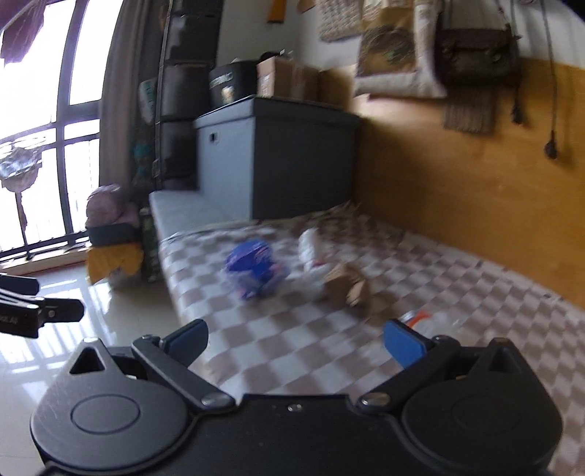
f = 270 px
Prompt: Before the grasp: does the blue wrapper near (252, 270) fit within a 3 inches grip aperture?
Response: no

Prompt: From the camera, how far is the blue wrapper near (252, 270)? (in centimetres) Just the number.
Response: 45.3

